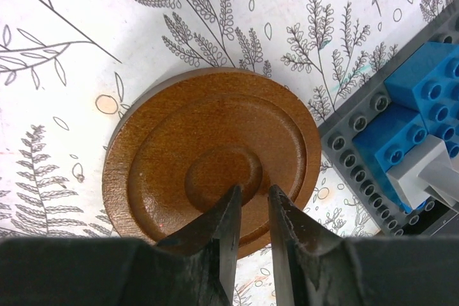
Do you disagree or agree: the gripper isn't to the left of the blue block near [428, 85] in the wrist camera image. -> Disagree.
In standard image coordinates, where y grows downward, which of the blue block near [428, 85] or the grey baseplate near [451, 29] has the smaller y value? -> The grey baseplate.
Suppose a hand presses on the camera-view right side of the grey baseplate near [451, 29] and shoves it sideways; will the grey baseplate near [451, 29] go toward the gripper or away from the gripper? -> Toward the gripper.
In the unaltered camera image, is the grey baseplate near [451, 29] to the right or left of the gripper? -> Right.
